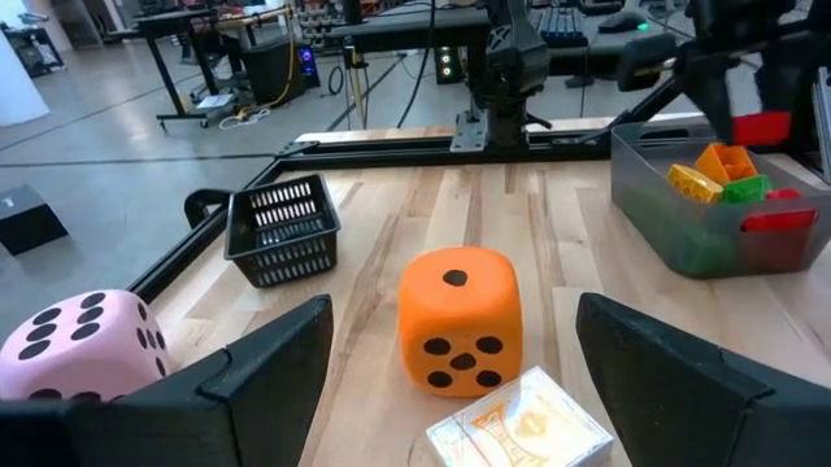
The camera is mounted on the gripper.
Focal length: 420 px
Question: Figure out whether the orange dotted die at (460, 311) lies left or right of the hand.
(A) left
(B) right
Answer: (B) right

Question: Estimate how much forward motion is left before the fingertips draw level with the orange dotted die at (460, 311).
(A) 5.2 inches
(B) 11.1 inches
(C) 2.5 inches
Answer: (A) 5.2 inches

Question: Gripper vs the orange dotted die at (460, 311) in the camera picture: move up or move down to point straight at it?
(A) down
(B) up
Answer: (A) down

